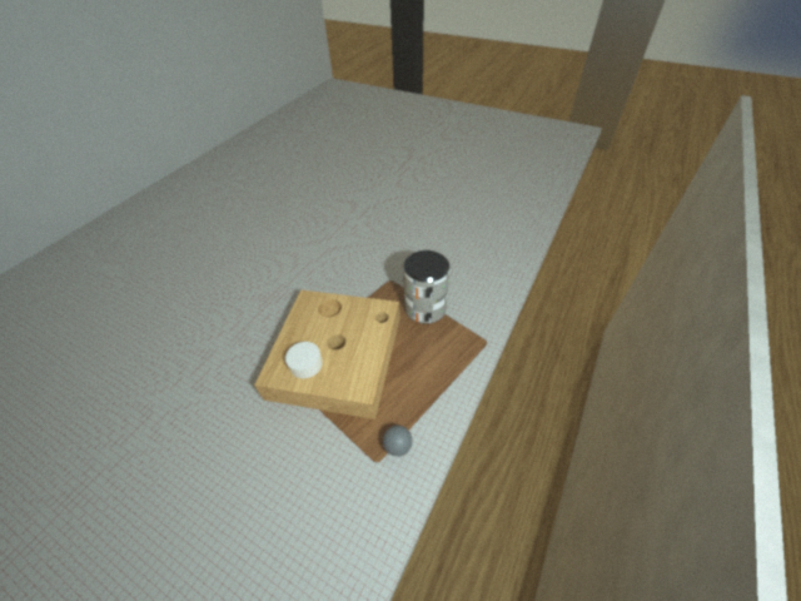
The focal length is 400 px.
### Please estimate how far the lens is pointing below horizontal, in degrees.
Roughly 48°

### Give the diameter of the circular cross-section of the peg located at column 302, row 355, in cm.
Roughly 5 cm

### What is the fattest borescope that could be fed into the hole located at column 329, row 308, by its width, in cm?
Roughly 4 cm

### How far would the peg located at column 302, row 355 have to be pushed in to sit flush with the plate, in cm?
Roughly 2 cm

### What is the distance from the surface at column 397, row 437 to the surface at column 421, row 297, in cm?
Roughly 22 cm

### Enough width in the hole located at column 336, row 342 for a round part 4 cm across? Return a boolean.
False

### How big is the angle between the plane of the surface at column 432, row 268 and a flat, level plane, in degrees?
Roughly 0°

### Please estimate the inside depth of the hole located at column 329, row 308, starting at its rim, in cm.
Roughly 2 cm

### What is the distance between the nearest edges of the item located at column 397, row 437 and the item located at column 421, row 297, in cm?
Roughly 20 cm

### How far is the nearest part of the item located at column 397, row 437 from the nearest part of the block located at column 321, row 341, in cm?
Roughly 3 cm

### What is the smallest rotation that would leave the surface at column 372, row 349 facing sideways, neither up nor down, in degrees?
Roughly 90°

